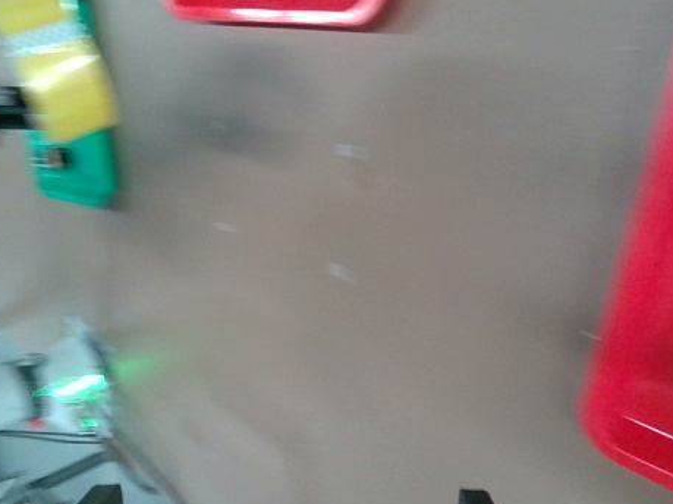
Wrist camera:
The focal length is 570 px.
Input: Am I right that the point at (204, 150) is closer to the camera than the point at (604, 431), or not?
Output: no
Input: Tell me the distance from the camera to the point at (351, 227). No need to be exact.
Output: That's 60 centimetres.
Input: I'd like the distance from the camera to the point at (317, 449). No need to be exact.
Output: The point at (317, 449) sits about 72 centimetres away.
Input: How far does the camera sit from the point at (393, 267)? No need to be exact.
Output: Around 57 centimetres.
